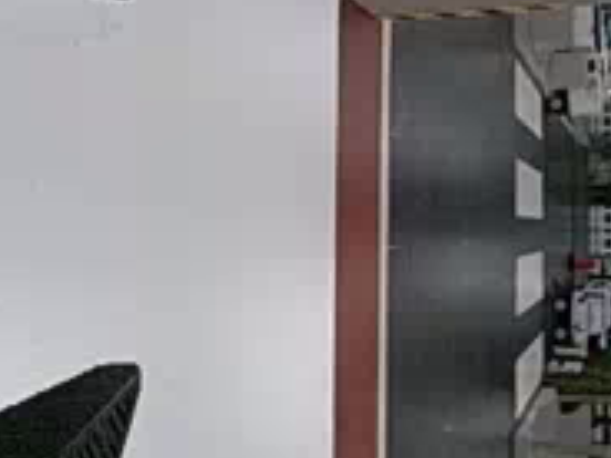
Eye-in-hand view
Work out how far point [556, 267] is from the camera's viewpoint. Answer in m.
Answer: 9.20 metres
How much distance separates the camera from point [174, 283] (m)?
Answer: 0.44 metres
camera-to-point [413, 263] minus camera-to-point [127, 290] (m)?
Answer: 3.26 metres
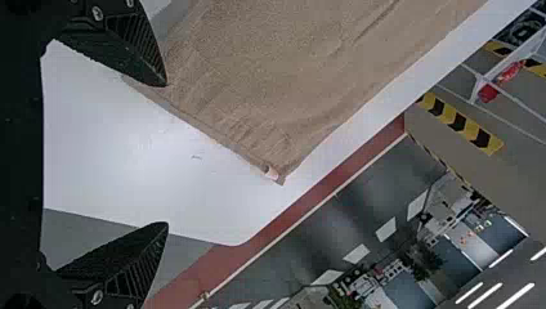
Work out how far point [178, 237] is from the camera's viewpoint. Answer in m.
Answer: 2.03 metres
How much distance separates the camera from point [71, 117] (m)?
Answer: 0.25 metres
camera-to-point [484, 252] minus camera-to-point [381, 251] (m)?
Answer: 1.42 metres
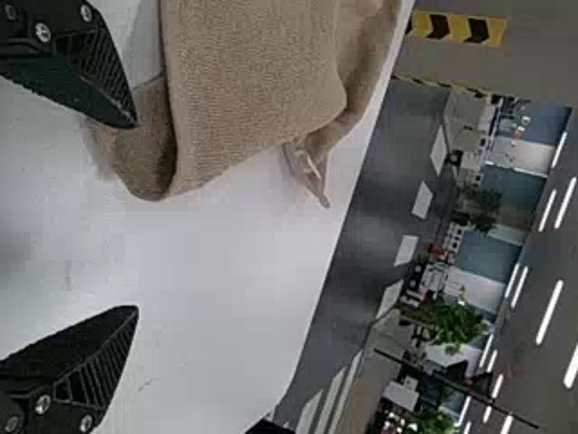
Work out how far point [501, 214] is from the camera's viewpoint. Answer in m.
Answer: 13.17 metres
How much distance separates the camera from point [461, 127] (m)?
Answer: 7.51 metres
camera-to-point [425, 143] minus camera-to-point [448, 58] (m)?
Answer: 3.29 metres
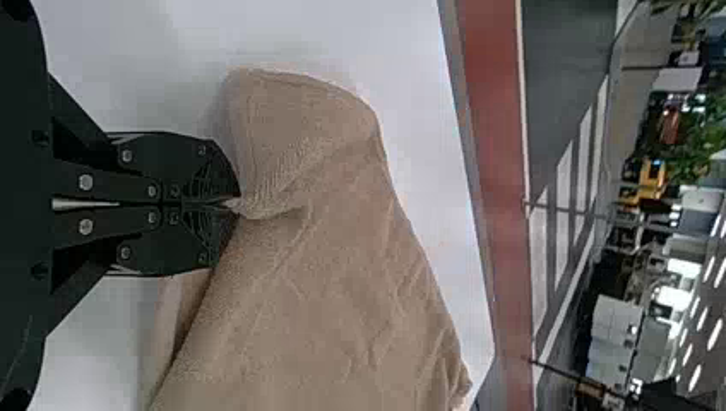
Work out how far point [163, 333] is from the camera's viewpoint. Answer in m.
Answer: 0.27 metres
How much distance separates the camera from point [428, 297] (m)?
Answer: 0.54 metres
camera-to-point [519, 65] minus camera-to-point [278, 110] (m)?
Answer: 2.56 metres
